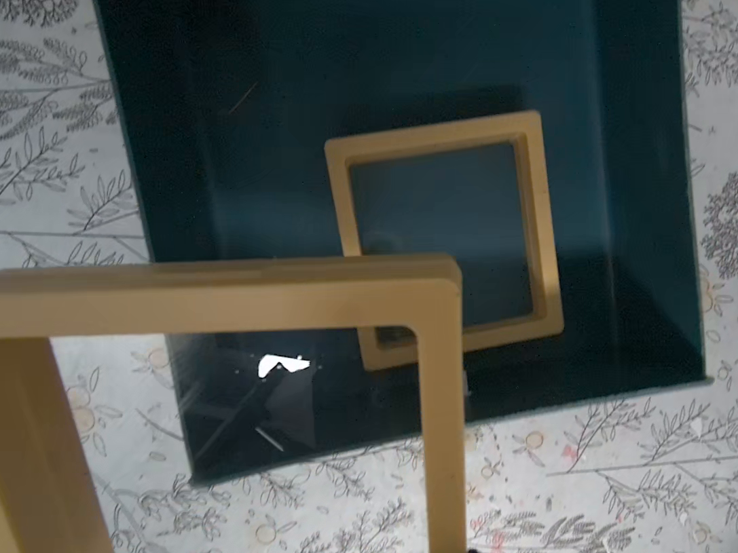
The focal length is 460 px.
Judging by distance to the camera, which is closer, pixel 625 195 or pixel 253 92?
pixel 625 195

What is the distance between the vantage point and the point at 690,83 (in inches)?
8.25

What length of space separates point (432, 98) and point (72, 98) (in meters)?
0.15

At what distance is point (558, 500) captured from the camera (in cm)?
21.4

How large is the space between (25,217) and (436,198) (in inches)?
6.99

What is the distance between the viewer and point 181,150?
7.74 inches

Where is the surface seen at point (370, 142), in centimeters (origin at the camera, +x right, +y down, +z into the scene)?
(0.3, -5.1, 19.6)

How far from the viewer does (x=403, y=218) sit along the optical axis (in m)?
0.21

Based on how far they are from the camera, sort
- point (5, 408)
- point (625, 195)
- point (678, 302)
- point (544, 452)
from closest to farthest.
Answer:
1. point (5, 408)
2. point (678, 302)
3. point (625, 195)
4. point (544, 452)

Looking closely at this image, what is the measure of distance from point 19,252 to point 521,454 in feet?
0.80

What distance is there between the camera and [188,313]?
0.259ft

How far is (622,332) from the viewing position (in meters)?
0.20

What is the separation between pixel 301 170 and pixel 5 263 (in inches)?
5.19

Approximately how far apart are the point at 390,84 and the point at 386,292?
6.34 inches

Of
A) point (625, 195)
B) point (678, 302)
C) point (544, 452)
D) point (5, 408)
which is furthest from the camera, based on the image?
point (544, 452)

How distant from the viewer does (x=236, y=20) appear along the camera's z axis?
215mm

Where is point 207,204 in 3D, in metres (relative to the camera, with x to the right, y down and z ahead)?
(-0.066, -0.027, 0.212)

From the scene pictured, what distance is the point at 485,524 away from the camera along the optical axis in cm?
21.6

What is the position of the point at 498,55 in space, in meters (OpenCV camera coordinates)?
(0.061, -0.094, 0.209)

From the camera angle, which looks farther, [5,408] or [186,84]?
[186,84]

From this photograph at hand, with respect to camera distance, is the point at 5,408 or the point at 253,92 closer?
the point at 5,408

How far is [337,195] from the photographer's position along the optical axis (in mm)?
200
